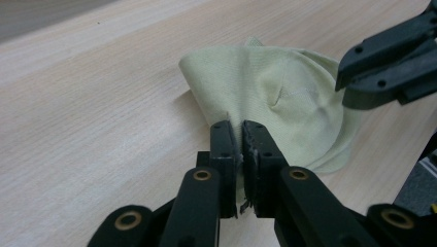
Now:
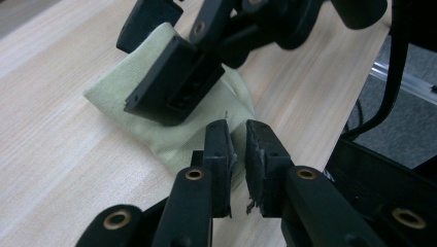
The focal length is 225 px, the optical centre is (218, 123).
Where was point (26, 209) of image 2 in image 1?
[146, 164]
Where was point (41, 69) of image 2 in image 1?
[162, 37]
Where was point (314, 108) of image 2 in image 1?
[389, 145]
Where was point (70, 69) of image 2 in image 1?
[188, 45]
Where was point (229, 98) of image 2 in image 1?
[335, 117]
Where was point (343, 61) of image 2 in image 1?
[415, 111]
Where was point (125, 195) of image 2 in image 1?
hidden
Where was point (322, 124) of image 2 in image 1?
[394, 160]
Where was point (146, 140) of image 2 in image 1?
hidden
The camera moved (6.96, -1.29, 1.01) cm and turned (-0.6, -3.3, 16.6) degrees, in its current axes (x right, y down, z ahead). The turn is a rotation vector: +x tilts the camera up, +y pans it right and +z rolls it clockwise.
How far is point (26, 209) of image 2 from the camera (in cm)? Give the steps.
In image 1: (146, 164)
Lens distortion: small
With the camera's turn undone = (146, 164) rotated by (0.6, 3.3, -16.6) degrees = (174, 178)
Shift in x = 174 − 26 = 148 px
Pixels from centre = 174 − 218 = -44 px
Depth = (focal length × move right − pixels from centre × move ahead) / shift = (225 × 6.96 − (-44) × 1.01) / 148 = (1566 − (-44.44)) / 148 = 1610.44 / 148 = 10.9 cm
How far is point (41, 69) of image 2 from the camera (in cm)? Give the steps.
In image 1: (162, 37)
Lens distortion: small
With the camera's turn undone = (162, 37) rotated by (0.6, 3.3, -16.6) degrees = (153, 53)
Shift in x = 153 − 41 = 112 px
Pixels from centre = 153 − 218 = -65 px
Depth = (focal length × move right − pixels from centre × move ahead) / shift = (225 × 6.96 − (-65) × 1.01) / 112 = (1566 − (-65.65)) / 112 = 1631.65 / 112 = 14.6 cm
